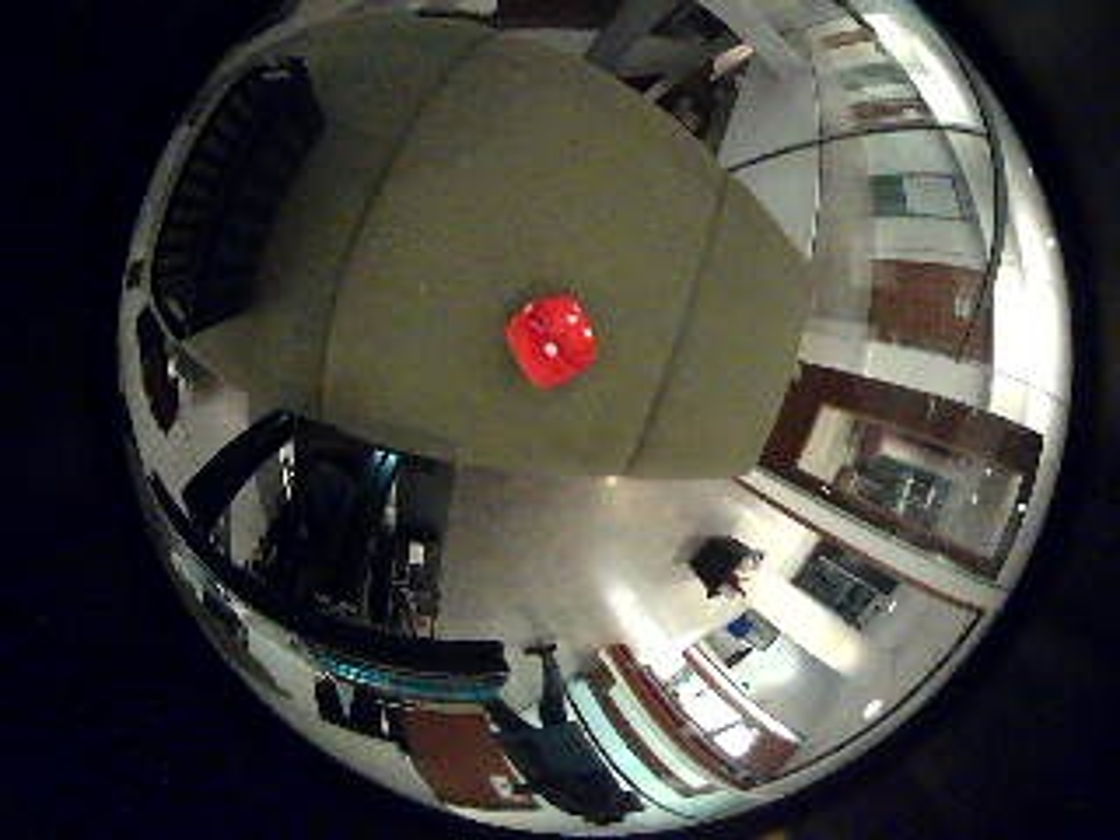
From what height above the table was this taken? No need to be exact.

38 centimetres

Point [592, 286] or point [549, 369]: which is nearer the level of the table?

point [592, 286]

